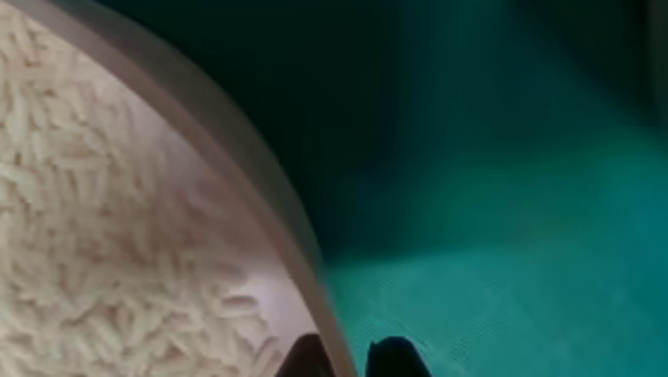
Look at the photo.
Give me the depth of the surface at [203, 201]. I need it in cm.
Estimated at 11.0 centimeters.
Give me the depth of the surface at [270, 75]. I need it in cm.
Estimated at 10.7 centimeters.
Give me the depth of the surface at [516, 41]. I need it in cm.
Estimated at 10.4 centimeters.
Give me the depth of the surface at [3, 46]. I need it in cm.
Estimated at 10.2 centimeters.
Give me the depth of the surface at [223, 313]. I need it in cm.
Estimated at 11.5 centimeters.
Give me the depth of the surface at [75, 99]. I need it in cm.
Estimated at 10.5 centimeters.
